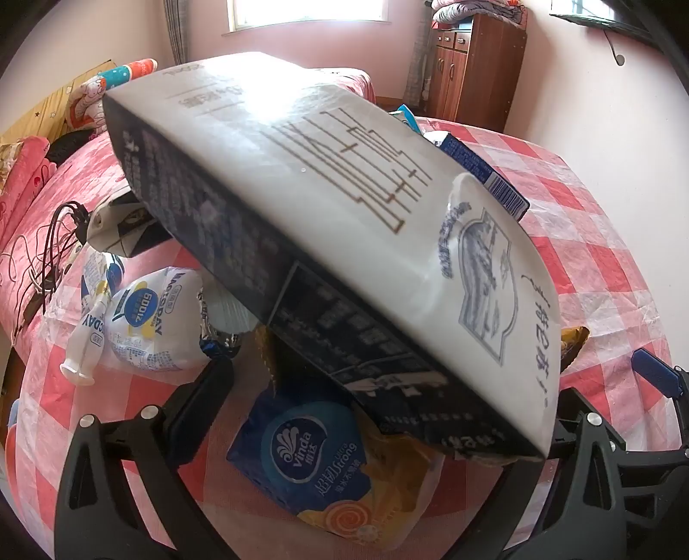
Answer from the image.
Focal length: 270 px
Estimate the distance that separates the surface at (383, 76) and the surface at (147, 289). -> 2566 mm
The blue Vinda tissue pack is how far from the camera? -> 77 mm
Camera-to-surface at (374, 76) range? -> 1835 mm
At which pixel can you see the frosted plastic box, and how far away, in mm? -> No frosted plastic box visible
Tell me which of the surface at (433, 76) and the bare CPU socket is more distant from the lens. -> Not in the image
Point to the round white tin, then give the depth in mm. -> Can't see any round white tin
